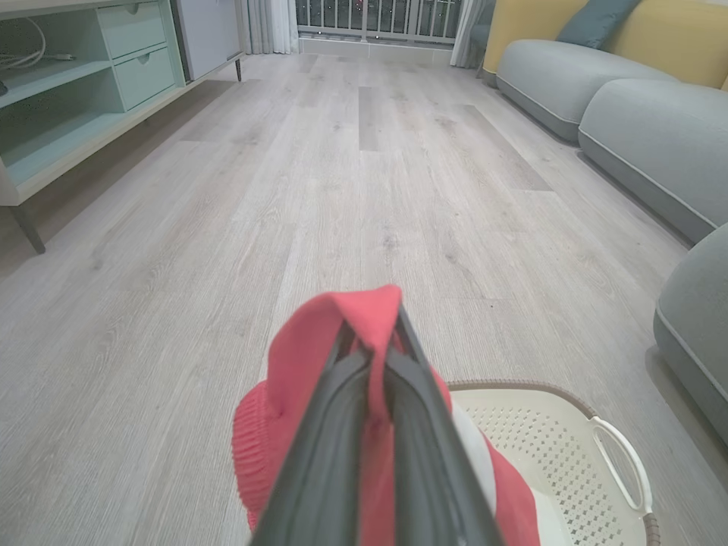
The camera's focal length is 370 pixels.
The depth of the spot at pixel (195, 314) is 80.4 centimeters.
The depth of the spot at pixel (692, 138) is 104.2 centimeters.
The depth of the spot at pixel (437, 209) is 121.1 centimeters.
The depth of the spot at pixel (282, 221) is 110.6 centimeters.
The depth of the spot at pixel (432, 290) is 88.6 centimeters.
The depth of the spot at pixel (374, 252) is 100.5 centimeters.
